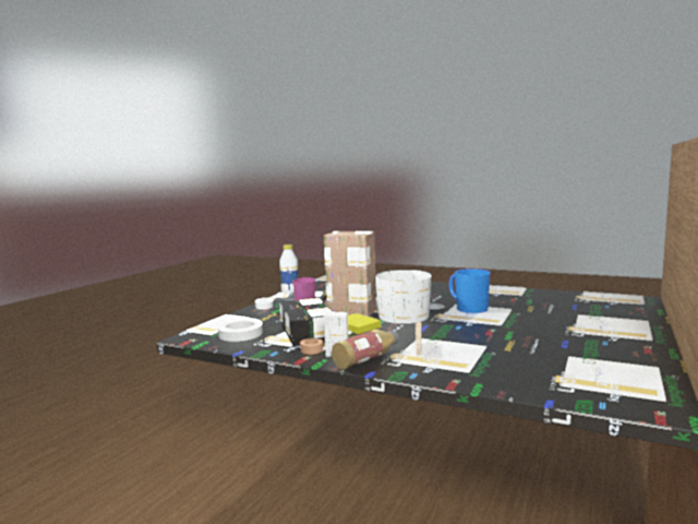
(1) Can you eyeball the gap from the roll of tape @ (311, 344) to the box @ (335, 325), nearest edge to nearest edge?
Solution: 20 millimetres
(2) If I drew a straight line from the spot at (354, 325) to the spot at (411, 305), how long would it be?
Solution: 165 millimetres
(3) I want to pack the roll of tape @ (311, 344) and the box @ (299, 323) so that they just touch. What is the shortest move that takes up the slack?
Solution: 11 millimetres
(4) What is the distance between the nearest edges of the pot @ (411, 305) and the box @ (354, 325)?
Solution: 48 millimetres
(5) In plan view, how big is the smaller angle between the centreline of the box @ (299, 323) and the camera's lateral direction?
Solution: 74 degrees
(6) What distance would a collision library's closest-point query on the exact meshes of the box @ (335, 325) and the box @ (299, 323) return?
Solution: 67 millimetres
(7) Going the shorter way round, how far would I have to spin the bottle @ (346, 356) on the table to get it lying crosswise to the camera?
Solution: 42 degrees
